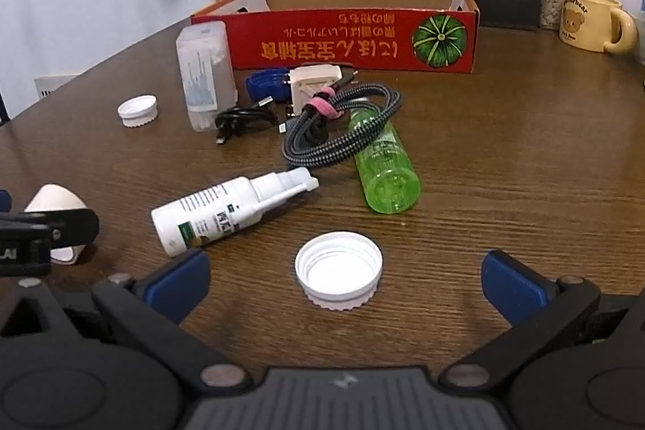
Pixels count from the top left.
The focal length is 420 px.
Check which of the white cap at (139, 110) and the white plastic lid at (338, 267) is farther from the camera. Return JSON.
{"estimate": "white cap"}
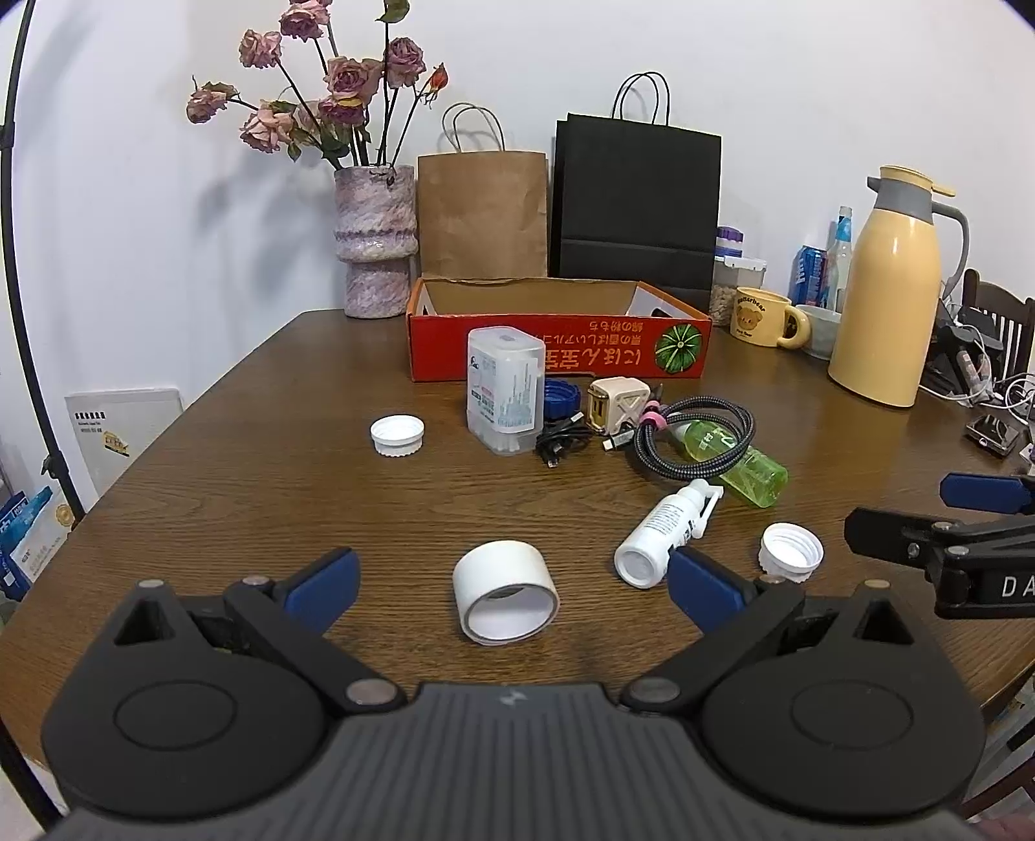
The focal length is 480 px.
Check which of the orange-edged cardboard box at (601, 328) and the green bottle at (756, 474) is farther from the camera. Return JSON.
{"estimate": "orange-edged cardboard box"}
